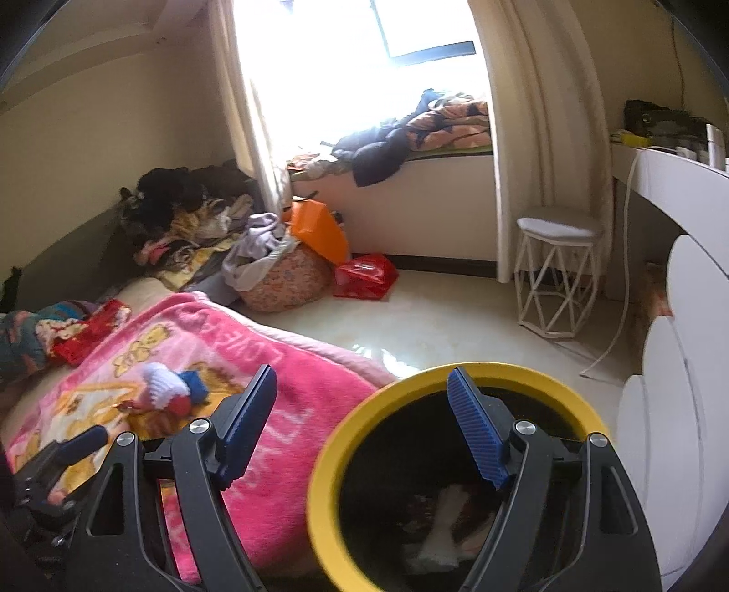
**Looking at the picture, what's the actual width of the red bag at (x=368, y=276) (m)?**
0.353 m

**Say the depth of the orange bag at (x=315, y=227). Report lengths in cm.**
147.2 cm

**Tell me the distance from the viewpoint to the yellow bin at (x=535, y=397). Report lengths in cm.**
23.3 cm

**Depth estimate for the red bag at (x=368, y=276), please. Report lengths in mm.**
1475 mm

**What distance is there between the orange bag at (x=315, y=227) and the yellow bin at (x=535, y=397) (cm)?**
140.3 cm

